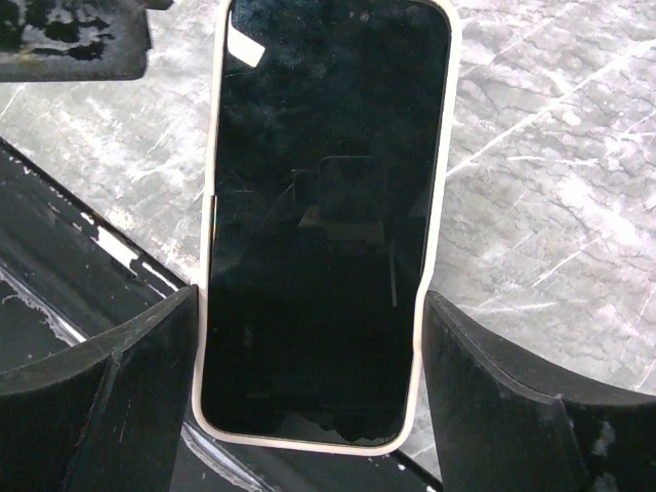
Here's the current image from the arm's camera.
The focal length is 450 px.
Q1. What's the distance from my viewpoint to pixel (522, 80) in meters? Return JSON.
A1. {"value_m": 0.24}

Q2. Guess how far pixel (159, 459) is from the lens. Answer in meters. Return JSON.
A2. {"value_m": 0.11}

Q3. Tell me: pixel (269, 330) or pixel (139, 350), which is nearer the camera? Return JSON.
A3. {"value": "pixel (139, 350)"}

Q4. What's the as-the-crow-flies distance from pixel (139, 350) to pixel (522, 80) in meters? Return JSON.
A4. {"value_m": 0.24}

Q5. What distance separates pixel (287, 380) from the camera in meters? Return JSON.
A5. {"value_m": 0.14}

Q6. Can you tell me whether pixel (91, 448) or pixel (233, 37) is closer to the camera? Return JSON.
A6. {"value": "pixel (91, 448)"}

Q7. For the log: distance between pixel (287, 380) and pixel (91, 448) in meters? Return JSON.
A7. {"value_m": 0.07}

